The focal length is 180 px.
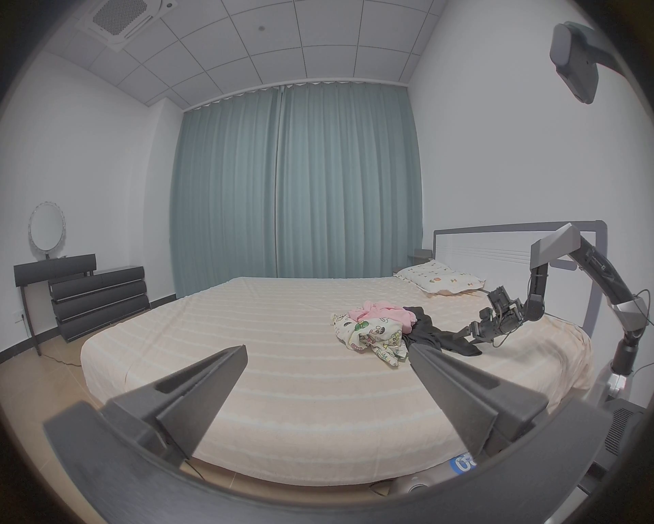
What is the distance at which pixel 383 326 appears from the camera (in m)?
0.49

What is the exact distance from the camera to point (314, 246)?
77.02 inches

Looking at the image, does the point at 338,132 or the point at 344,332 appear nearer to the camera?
the point at 344,332

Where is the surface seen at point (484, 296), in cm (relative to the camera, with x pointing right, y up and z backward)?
(98.3, -21.8, -85.1)

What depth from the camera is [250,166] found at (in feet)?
6.11

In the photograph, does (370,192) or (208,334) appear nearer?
(208,334)

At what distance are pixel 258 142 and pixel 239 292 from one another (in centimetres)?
181.3

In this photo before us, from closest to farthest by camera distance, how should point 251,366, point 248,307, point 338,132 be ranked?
point 251,366
point 248,307
point 338,132

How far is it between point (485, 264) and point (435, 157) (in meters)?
1.21

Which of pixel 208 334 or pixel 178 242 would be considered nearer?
pixel 208 334

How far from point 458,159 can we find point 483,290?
41.56 inches

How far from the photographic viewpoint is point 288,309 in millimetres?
871

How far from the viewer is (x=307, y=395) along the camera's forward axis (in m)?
0.34

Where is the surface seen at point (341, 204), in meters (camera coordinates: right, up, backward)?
(0.176, 0.633, -1.894)

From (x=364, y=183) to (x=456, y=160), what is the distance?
38.47 inches

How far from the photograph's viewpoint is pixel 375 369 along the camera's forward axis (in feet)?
1.41

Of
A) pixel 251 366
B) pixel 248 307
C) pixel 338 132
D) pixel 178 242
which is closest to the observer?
pixel 251 366

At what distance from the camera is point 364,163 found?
6.005 feet

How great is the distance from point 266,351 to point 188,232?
7.566 feet

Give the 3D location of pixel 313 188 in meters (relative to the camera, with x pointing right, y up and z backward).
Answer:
(-0.141, 0.809, -1.881)

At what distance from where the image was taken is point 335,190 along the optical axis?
1.88 metres

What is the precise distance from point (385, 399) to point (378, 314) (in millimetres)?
270

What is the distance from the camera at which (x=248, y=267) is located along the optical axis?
2.00m
